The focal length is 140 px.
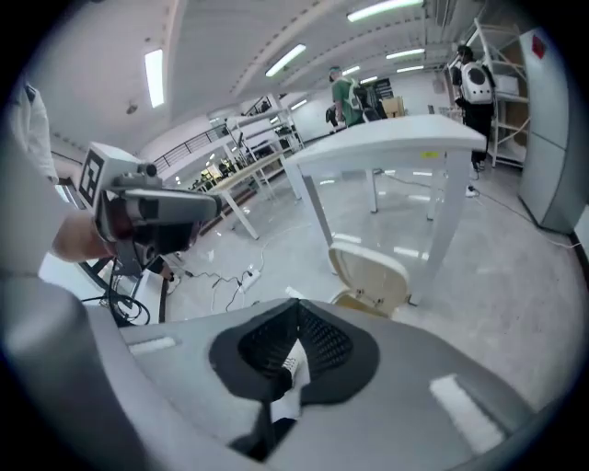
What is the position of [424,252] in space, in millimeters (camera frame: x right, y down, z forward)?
(772, 135, 681)

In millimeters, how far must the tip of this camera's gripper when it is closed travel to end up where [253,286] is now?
1156

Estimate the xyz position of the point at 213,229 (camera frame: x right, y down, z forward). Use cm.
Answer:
(-188.6, -2.4, 284.6)

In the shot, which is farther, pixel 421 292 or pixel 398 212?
pixel 398 212

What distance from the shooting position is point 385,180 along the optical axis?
1.51m

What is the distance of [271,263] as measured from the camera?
1.26 metres

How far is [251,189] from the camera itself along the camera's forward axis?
408.5cm

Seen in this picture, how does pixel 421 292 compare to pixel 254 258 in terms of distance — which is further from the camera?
pixel 254 258

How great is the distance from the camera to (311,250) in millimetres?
1193

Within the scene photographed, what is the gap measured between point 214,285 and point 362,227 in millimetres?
1543

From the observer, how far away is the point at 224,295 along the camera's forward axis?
1.13m

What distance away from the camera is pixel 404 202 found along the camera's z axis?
1.08 meters

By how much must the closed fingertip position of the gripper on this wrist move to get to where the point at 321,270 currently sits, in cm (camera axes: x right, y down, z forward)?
(17.4, 23.9, 87.8)

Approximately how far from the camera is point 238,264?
1.44 metres

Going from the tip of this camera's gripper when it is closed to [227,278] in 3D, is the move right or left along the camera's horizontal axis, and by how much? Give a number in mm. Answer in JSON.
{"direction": "left", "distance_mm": 724}

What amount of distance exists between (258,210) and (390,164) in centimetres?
254.7

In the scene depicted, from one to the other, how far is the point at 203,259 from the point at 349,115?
2850 millimetres

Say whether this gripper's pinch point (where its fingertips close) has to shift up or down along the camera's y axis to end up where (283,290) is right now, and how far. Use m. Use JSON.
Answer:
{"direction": "down", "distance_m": 0.383}

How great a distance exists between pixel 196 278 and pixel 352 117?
113.32 inches

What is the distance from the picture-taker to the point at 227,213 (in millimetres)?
3411

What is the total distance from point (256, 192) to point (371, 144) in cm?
403.2

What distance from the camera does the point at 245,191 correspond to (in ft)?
13.17

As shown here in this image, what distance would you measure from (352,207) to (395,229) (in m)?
0.53

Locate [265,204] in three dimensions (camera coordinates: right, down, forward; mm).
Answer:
(-649, -511, 2683)

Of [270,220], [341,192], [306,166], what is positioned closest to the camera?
[306,166]

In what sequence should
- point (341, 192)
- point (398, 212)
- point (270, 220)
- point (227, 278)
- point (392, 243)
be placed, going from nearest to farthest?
point (392, 243), point (398, 212), point (227, 278), point (341, 192), point (270, 220)

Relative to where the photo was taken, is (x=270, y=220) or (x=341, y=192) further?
(x=270, y=220)
